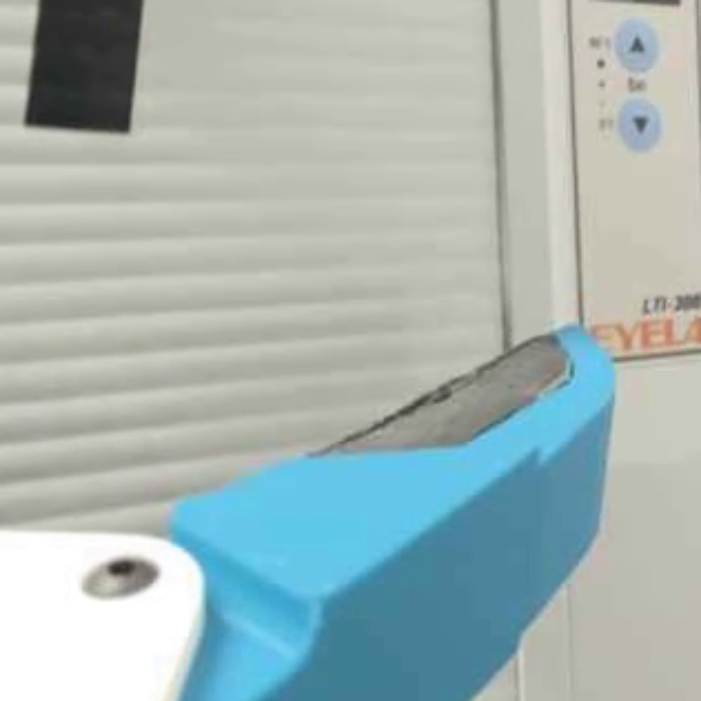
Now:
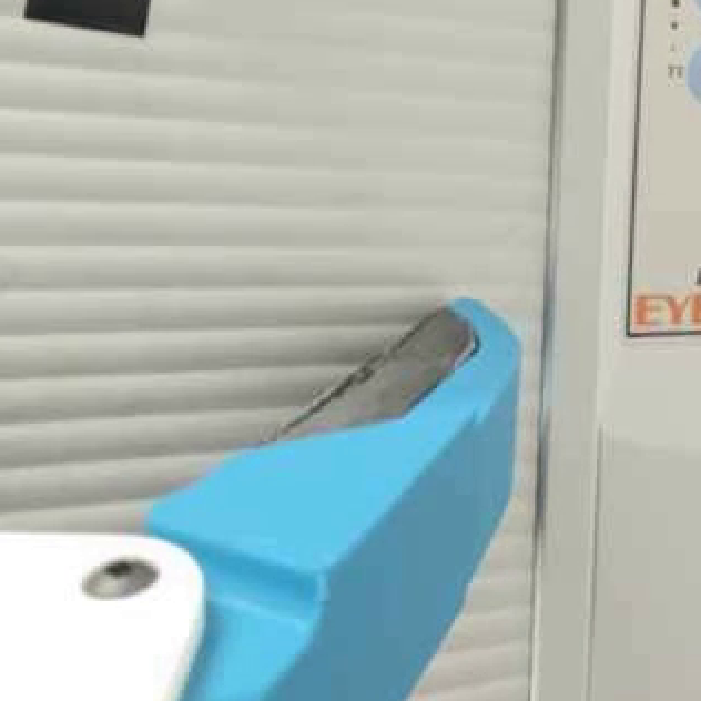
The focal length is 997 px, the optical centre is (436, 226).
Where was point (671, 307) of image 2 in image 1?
[621, 335]
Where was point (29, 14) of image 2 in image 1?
[29, 122]
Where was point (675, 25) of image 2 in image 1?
[602, 83]
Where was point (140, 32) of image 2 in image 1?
[127, 129]
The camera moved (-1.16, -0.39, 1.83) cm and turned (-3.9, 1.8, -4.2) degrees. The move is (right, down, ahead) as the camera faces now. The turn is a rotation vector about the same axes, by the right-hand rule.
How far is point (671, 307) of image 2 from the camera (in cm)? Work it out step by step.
In image 1: (621, 335)
Lens distortion: small
Without the rotation = (621, 335) rotated by (3.9, -1.8, 4.2) degrees = (582, 278)
Disparity in x = 582 - 671 = -89 px
Pixels from centre = 582 - 436 = 146 px
Depth = (focal length × move right - pixels from centre × move ahead) / disparity = (997 × (-1.16) - 146 × 1.83) / (-89) = (-1156.52 - 267.18) / (-89) = -1423.7 / (-89) = 16.0 cm
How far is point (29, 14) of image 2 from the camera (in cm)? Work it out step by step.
In image 1: (29, 122)
Lens distortion: small
Without the rotation = (29, 122) rotated by (3.9, -1.8, 4.2) degrees = (-1, 19)
Disparity in x = -1 - 29 = -30 px
Pixels from centre = -1 - 436 = -437 px
Depth = (focal length × move right - pixels from centre × move ahead) / disparity = (997 × (-1.16) - (-437) × 1.83) / (-30) = (-1156.52 - (-799.71)) / (-30) = -356.81 / (-30) = 11.9 cm
